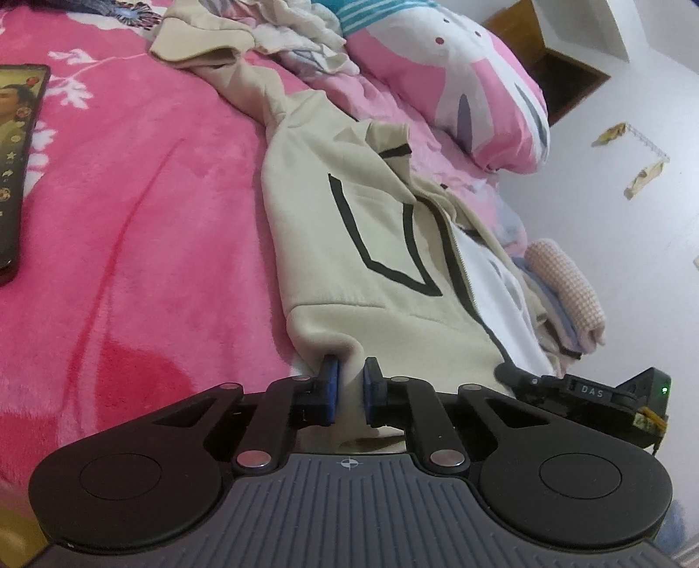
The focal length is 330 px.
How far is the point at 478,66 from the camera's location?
0.618 meters

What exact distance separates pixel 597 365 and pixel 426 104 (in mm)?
1441

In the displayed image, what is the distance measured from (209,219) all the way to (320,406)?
0.118m

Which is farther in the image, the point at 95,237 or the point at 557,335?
the point at 557,335

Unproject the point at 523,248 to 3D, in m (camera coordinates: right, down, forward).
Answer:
(0.564, -0.125, 0.964)

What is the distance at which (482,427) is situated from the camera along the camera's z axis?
0.074 m

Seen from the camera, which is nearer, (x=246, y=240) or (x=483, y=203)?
(x=246, y=240)

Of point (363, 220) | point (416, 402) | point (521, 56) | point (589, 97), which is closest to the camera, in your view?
point (416, 402)

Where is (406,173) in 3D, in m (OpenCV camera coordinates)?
(0.091, -0.187, 0.515)

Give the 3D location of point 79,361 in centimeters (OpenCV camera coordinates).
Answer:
(-9.3, 2.6, 8.1)

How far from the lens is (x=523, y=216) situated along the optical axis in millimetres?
1869

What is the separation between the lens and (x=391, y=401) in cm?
9.9

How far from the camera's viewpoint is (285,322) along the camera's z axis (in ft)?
0.532

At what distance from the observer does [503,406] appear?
0.272 ft

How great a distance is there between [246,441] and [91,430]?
65mm

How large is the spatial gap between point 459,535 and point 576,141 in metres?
2.436

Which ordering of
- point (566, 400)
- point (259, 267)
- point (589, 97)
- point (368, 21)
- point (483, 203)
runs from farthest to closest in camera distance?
point (589, 97)
point (483, 203)
point (368, 21)
point (566, 400)
point (259, 267)

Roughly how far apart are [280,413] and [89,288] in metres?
0.087

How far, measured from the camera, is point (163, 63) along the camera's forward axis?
221mm

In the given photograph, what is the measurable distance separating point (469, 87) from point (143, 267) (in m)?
0.808

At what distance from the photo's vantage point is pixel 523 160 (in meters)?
0.800

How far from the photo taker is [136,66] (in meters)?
0.184

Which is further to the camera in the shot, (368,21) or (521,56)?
(521,56)
